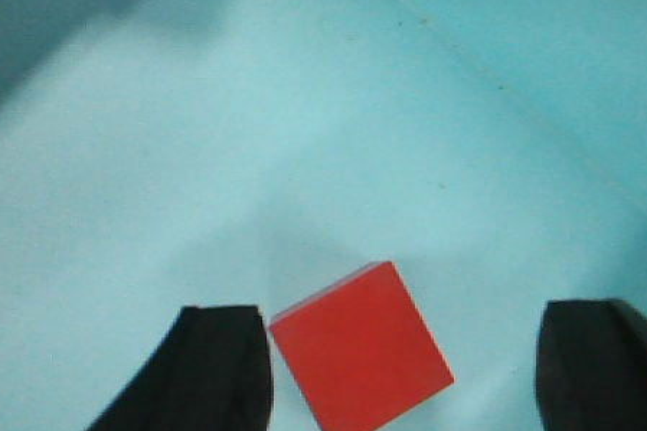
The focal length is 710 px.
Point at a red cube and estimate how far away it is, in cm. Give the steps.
Position in the image: (360, 353)
Opposite edges: (326, 289), (395, 417)
Size in pixels = √((395 − 326)² + (417 − 289)²) = 145 px
Actual size ≈ 3.6 cm
Distance from the camera = focal length × actual size ÷ size in pixels = 710 × 3.6 ÷ 145 = 17.6 cm
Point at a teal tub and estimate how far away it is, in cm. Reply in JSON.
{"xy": [467, 59], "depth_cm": 22.8}
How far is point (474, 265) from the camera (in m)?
0.23
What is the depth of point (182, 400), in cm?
8.8
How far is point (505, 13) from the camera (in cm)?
19.2
